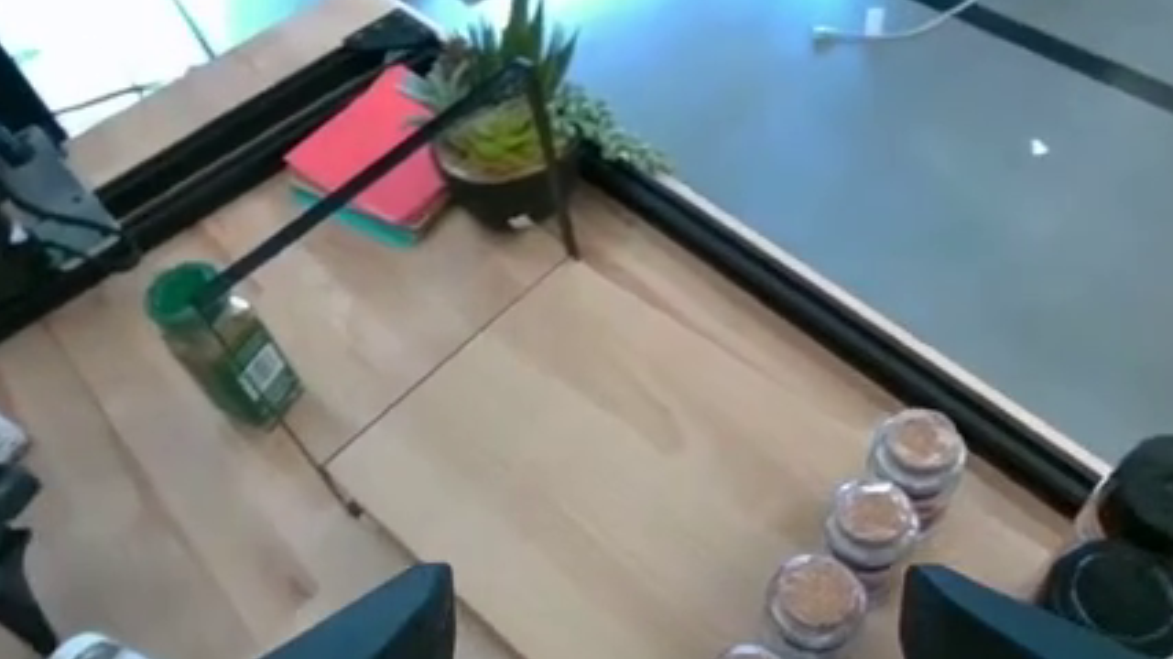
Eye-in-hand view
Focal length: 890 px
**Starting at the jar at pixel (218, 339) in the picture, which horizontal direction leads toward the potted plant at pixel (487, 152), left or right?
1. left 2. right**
2

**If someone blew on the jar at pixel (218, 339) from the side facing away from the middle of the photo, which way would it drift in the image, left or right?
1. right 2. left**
1

